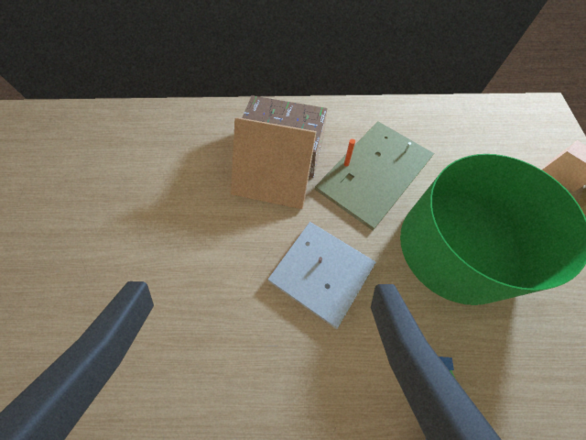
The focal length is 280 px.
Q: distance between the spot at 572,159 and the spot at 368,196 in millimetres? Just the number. 304
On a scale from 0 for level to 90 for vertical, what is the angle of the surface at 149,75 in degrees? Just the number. 90
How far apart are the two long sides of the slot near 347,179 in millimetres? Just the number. 11
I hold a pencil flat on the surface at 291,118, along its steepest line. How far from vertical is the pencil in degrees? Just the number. 90
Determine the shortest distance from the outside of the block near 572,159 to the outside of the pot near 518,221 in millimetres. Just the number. 128
